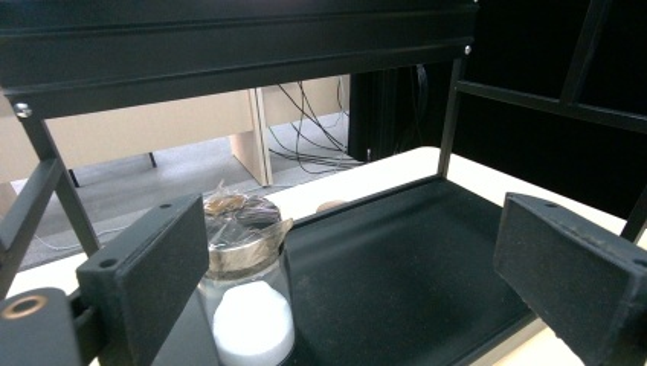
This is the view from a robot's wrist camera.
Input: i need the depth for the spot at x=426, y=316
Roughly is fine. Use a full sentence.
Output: The spot at x=426, y=316 appears at a camera distance of 25 cm.
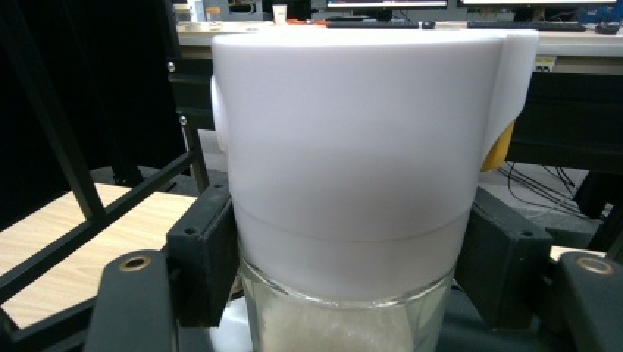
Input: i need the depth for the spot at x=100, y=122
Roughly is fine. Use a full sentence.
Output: The spot at x=100, y=122 appears at a camera distance of 134 cm.
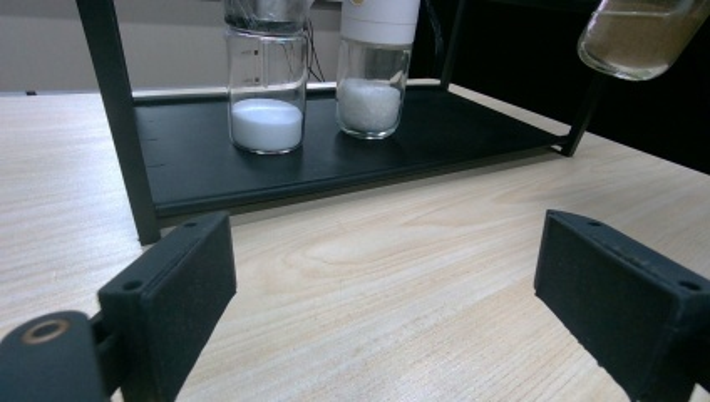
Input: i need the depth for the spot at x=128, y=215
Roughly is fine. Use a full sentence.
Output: The spot at x=128, y=215 appears at a camera distance of 21 cm.
